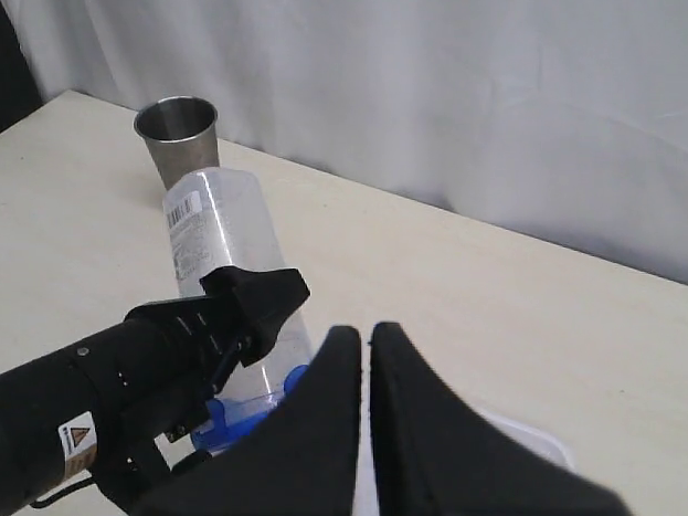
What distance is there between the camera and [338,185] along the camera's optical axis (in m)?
0.722

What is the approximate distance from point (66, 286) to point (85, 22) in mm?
388

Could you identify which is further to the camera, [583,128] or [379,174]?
[379,174]

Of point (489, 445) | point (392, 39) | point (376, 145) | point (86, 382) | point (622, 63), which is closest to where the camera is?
point (489, 445)

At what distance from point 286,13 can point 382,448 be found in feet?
1.957

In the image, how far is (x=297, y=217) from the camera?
0.679 metres

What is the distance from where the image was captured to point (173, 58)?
28.39 inches

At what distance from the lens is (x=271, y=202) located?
0.697m

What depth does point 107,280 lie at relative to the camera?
23.90 inches

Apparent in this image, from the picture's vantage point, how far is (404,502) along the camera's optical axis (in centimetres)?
6.3

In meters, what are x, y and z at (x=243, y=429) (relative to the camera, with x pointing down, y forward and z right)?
(0.095, 0.307, -0.056)

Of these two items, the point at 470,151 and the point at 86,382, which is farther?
the point at 470,151

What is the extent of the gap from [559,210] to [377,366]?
1.931 ft

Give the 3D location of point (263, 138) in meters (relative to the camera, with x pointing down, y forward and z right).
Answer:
(-0.166, 0.751, -0.112)

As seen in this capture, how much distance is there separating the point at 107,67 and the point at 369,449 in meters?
0.652

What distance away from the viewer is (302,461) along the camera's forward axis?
0.214 ft

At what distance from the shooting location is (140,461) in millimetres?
244

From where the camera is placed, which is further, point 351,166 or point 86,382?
point 351,166

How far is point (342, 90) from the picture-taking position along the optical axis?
64.0 cm

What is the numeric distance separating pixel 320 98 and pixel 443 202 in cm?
20.1

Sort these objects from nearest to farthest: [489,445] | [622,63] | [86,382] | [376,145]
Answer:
[489,445]
[86,382]
[622,63]
[376,145]

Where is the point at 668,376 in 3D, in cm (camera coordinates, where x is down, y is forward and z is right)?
(11.5, 53.9, 31.6)

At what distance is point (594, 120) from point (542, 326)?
0.705 feet
